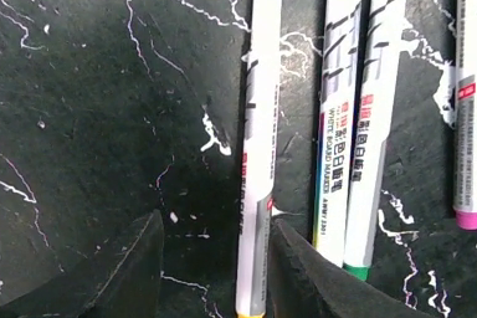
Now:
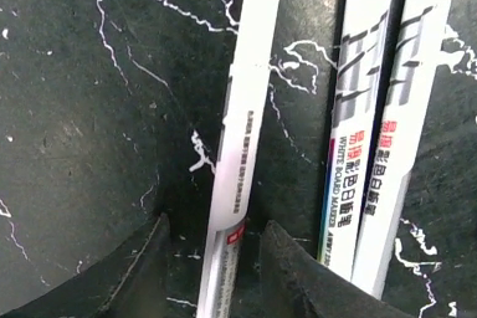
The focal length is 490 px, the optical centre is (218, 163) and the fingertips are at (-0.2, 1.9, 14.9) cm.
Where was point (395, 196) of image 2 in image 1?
[376, 164]
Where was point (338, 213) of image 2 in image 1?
[331, 178]
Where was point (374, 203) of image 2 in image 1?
[360, 169]
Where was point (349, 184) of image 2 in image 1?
[339, 151]
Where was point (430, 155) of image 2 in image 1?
[400, 130]
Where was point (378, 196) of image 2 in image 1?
[362, 163]
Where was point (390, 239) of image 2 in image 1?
[375, 208]
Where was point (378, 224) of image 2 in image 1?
[364, 190]
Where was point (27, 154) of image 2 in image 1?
[57, 140]
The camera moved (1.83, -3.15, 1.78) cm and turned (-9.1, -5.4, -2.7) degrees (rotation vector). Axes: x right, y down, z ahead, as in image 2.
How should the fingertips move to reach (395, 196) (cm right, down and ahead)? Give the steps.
In image 1: (376, 164)
Lens distortion: small
Without the rotation = (376, 164) rotated by (9.1, 5.4, 2.7) degrees = (433, 93)
Parallax in y = 93 − 196 = -103 px
Pixels from centre = 93 − 163 = -70 px
Depth = (focal length × move down − pixels from centre × move ahead) / parallax = (490 × (-3.15) − (-70) × 1.78) / (-103) = (-1543.5 − (-124.6)) / (-103) = -1418.9 / (-103) = 13.8 cm
Right of the camera = (x − centre x) × depth / focal length = (395 − 218) × 13.8 / 490 = 5.0 cm
Down from the camera = (y − centre y) × depth / focal length = (196 − 163) × 13.8 / 490 = 0.9 cm
Offset = (right, down, depth) − fingertips = (5.0, 0.9, 13.8) − (-0.2, 1.9, 14.9) = (5.2, -1.0, -1.1) cm
Is that point where the fingertips would close? no
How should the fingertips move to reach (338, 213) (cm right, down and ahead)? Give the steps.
In image 1: (331, 178)
Lens distortion: small
Without the rotation = (331, 178) rotated by (9.1, 5.4, 2.7) degrees = (383, 106)
Parallax in y = 106 − 213 = -107 px
Pixels from centre = 106 − 163 = -57 px
Depth = (focal length × move down − pixels from centre × move ahead) / parallax = (490 × (-3.15) − (-57) × 1.78) / (-107) = (-1543.5 − (-101.46)) / (-107) = -1442.04 / (-107) = 13.5 cm
Right of the camera = (x − centre x) × depth / focal length = (338 − 218) × 13.5 / 490 = 3.3 cm
Down from the camera = (y − centre y) × depth / focal length = (213 − 163) × 13.5 / 490 = 1.4 cm
Offset = (right, down, depth) − fingertips = (3.3, 1.4, 13.5) − (-0.2, 1.9, 14.9) = (3.5, -0.5, -1.4) cm
Is that point where the fingertips would close? maybe
